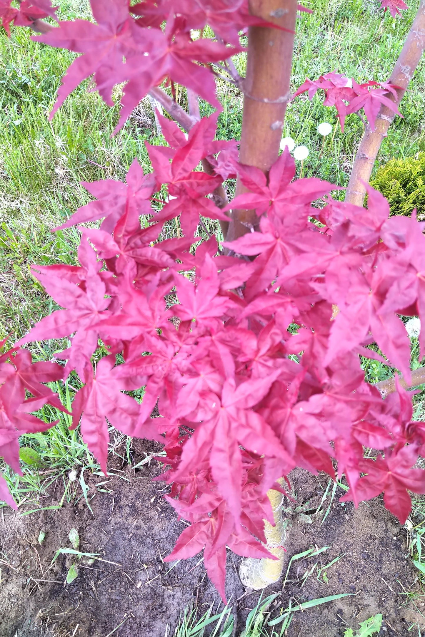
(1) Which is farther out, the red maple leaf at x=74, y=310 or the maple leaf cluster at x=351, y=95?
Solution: the maple leaf cluster
